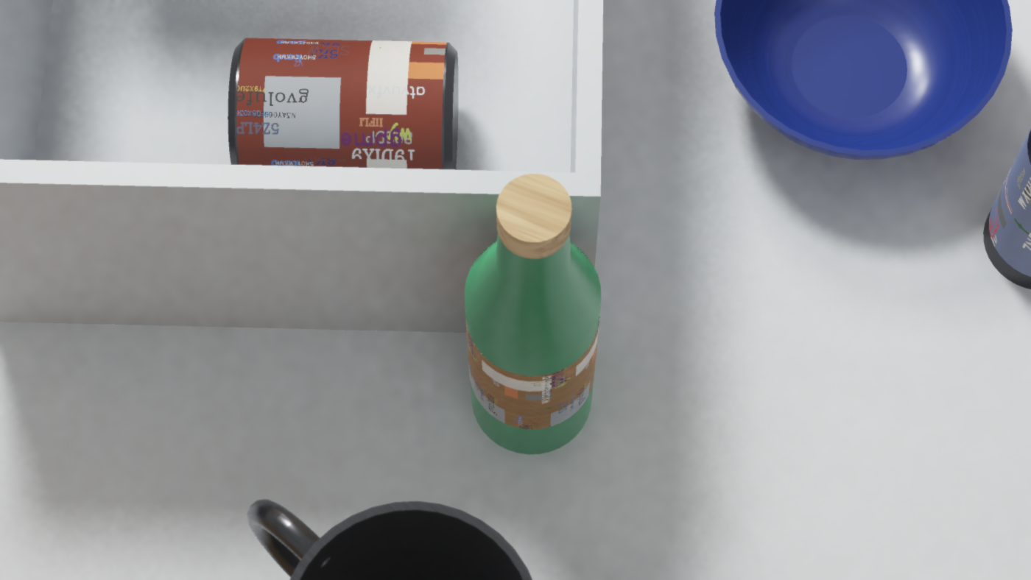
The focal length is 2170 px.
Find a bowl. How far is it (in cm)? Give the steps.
Position in the image: (865, 68)
Opposite edges: (732, 79), (1001, 79)
Span in pixels = 1001 − 732 = 269 px
Actual span ≈ 13.4 cm
Depth = focal length × actual span ÷ span in pixels = 2170 × 13.4 ÷ 269 = 108.1 cm
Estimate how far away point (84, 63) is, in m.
1.147
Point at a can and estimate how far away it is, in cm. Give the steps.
Position in the image: (343, 104)
Opposite edges: (228, 101), (457, 106)
Span in pixels = √((457 − 228)² + (106 − 101)²) = 229 px
Actual span ≈ 11.1 cm
Depth = focal length × actual span ÷ span in pixels = 2170 × 11.1 ÷ 229 = 105.2 cm
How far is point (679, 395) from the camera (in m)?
1.080
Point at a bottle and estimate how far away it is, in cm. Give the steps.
Position in the image: (532, 322)
Opposite edges: (465, 313), (599, 313)
Span in pixels = 599 − 465 = 134 px
Actual span ≈ 5.8 cm
Depth = focal length × actual span ÷ span in pixels = 2170 × 5.8 ÷ 134 = 93.9 cm
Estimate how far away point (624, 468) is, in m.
1.066
